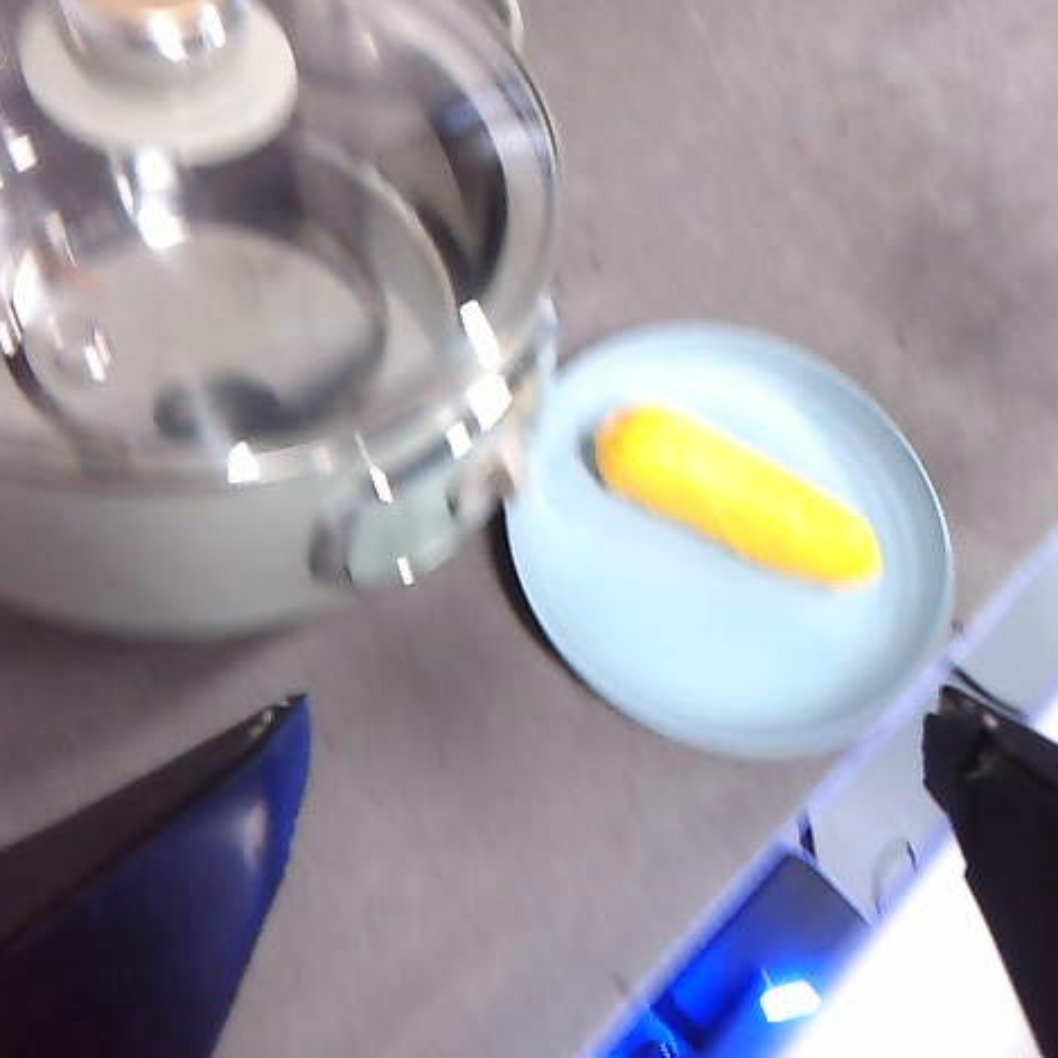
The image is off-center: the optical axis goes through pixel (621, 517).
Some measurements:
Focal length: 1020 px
Give three numbers, x, y, z, in cm: the position of the lid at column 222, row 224 relative to the camera, with axes x right, y up, z forward.
(-16.1, 11.9, 41.6)
Give the 3D coordinates of the corn relative to the camera origin, in cm, with the axis convention x right, y up, z forward.
(1.5, 2.6, 42.1)
